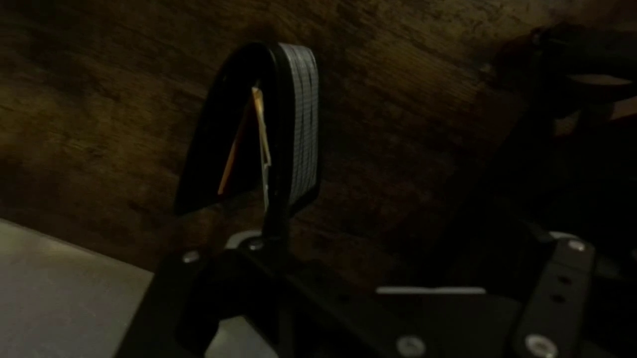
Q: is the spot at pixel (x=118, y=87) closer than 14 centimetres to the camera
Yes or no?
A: no
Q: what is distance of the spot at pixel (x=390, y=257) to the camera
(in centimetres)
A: 31.3 centimetres
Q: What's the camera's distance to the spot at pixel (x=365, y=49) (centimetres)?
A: 25.9 centimetres
